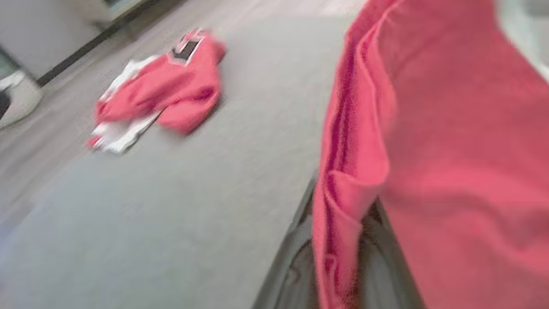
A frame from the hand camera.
Which lies at a shorter distance from the camera: pixel (x=72, y=139) or pixel (x=65, y=89)?
Answer: Pixel (x=72, y=139).
Compute the depth of pixel (x=37, y=31) in camera coordinates. Answer in feet. A rough figure will do. Say it as you would aloud.
Answer: Six feet.
Please tell me the depth of pixel (x=66, y=3) as seen from the camera. Answer in feet. A rough figure will do. Say it as you would aloud.
Answer: Six feet.
Nearer to camera: pixel (x=220, y=133), or pixel (x=137, y=53)?
Answer: Pixel (x=220, y=133).
